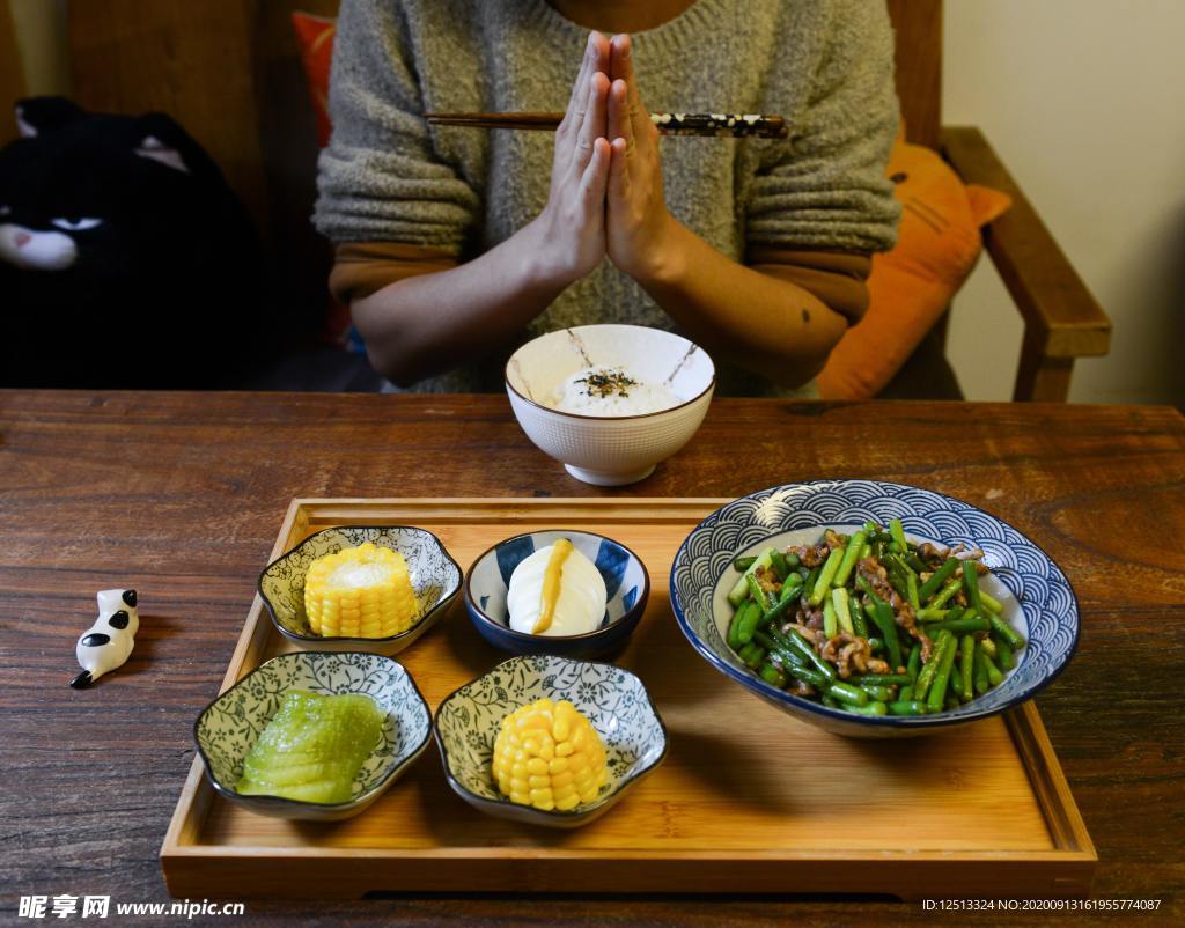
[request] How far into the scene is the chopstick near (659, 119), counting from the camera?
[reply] 90.1 cm
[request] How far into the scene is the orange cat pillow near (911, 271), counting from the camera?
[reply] 132.7 cm
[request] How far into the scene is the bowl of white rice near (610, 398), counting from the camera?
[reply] 86.3 cm
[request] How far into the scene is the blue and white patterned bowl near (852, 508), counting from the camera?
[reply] 79.8 cm
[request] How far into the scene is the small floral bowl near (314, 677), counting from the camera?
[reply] 71.3 cm
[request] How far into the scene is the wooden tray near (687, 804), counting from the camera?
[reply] 67.6 cm
